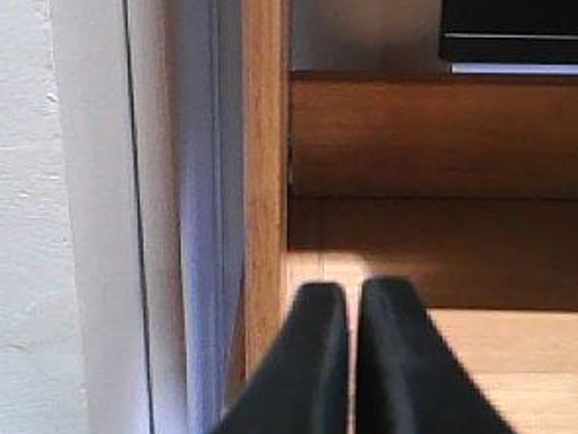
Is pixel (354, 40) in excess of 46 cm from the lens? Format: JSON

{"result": true}

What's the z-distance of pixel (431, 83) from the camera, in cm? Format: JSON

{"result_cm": 60.9}

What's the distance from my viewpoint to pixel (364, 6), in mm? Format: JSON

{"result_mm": 619}

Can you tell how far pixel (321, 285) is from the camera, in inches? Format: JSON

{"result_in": 4.5}

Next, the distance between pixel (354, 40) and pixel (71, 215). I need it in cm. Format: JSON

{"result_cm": 29.2}

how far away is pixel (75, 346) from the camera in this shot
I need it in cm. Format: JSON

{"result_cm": 42.3}

